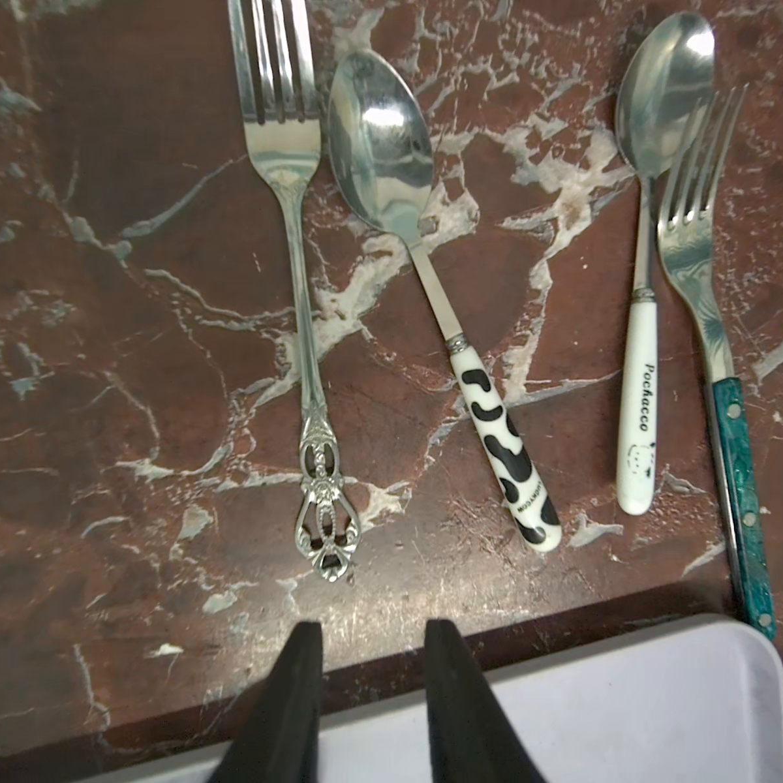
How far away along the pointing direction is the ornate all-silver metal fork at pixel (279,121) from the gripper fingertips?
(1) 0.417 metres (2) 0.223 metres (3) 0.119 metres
3
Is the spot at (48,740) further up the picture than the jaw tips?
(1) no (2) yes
1
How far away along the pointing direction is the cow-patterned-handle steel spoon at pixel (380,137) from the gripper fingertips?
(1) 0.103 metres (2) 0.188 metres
1
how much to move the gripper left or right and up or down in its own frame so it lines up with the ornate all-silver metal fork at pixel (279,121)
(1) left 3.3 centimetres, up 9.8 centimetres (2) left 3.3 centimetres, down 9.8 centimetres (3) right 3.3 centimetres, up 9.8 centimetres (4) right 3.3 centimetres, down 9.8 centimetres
1
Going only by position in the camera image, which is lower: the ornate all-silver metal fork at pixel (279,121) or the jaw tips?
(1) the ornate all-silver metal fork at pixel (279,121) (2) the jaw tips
2
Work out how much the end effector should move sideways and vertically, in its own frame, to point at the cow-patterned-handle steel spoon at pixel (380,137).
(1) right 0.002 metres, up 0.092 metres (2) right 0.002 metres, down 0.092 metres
1
